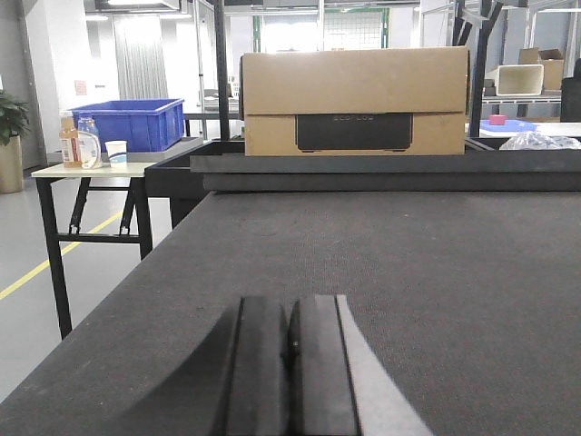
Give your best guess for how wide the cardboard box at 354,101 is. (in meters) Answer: roughly 0.217m
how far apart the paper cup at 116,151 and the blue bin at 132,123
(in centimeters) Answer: They're about 13.2cm apart.
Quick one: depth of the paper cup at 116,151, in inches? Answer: The camera is 57.5in from the paper cup at 116,151.
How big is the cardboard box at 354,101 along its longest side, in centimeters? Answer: I'd guess 48.4cm.
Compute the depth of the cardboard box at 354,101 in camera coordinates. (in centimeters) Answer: Close to 94.7cm.
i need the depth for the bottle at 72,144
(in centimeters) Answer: The bottle at 72,144 sits about 153.7cm away.
